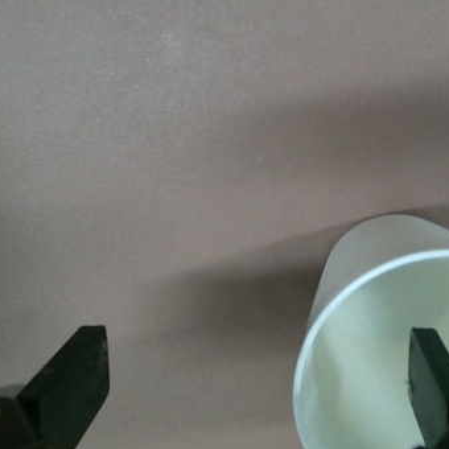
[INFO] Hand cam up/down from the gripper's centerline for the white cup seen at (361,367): down
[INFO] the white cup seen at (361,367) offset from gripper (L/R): right by 37 mm
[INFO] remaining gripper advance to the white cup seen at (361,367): 30 mm
